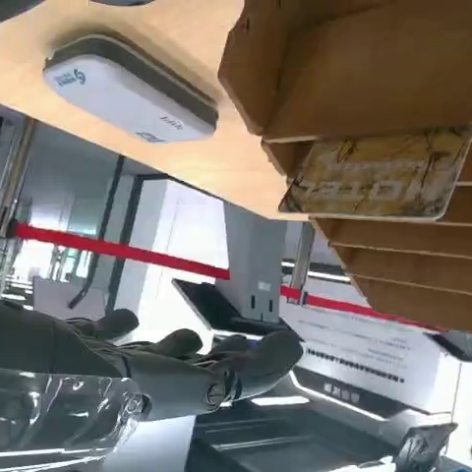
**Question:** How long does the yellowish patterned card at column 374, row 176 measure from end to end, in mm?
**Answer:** 48 mm or so.

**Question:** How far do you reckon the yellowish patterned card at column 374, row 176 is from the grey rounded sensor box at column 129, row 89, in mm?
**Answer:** I get 216 mm.

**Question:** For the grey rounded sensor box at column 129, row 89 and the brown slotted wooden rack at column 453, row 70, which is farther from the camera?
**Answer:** The grey rounded sensor box is farther.

